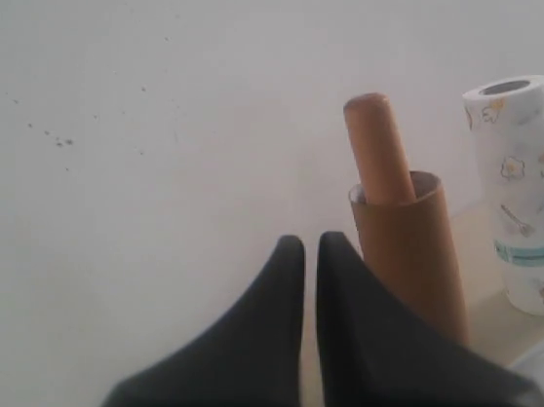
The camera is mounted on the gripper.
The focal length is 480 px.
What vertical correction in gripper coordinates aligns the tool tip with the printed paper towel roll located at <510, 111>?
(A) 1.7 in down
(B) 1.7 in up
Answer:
A
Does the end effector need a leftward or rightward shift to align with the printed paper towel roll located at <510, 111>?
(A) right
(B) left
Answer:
A
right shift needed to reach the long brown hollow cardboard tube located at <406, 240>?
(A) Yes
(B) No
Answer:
A
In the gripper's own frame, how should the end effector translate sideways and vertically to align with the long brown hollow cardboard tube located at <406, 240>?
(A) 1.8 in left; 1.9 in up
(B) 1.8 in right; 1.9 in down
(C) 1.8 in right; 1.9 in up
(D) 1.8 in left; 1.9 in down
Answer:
B
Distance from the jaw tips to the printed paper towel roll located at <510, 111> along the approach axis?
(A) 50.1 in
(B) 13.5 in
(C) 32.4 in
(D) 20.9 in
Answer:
B
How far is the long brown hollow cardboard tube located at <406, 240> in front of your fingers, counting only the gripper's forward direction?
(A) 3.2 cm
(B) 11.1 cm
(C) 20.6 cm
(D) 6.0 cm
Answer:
B
